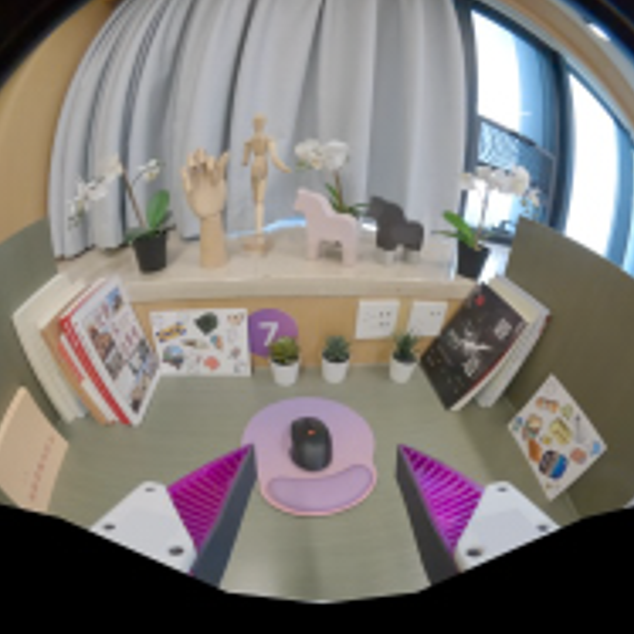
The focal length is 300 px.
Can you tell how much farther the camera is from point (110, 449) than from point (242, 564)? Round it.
13 centimetres

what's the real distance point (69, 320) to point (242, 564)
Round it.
44 centimetres

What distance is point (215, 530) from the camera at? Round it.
8 centimetres

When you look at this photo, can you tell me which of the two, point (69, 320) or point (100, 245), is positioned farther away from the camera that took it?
Point (100, 245)

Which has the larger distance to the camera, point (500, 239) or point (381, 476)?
Point (500, 239)

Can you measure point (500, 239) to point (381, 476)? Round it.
127 centimetres

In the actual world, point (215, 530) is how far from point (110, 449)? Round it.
51 centimetres

